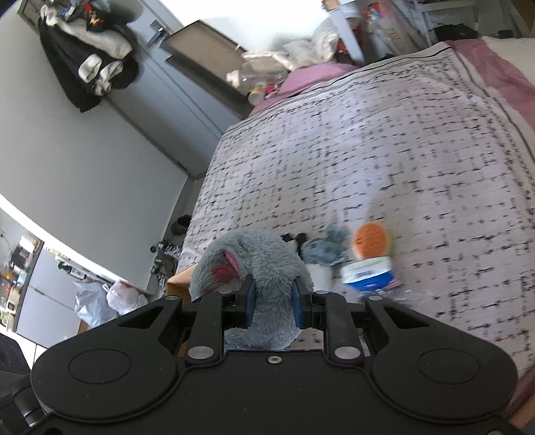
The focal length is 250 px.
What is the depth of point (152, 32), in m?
0.880
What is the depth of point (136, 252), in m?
1.334
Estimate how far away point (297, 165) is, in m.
0.505
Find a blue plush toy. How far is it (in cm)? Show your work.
Pixel: (259, 253)
Endpoints: (218, 237), (290, 343)
Size in the image = √((290 − 218)² + (343 − 237)²) = 128 px
Real size ≈ 7.9 cm
Depth = focal length × real size / size in the image = 250 × 7.9 / 128 = 15.4 cm
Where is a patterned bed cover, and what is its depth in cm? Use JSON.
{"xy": [405, 142], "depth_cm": 36.1}
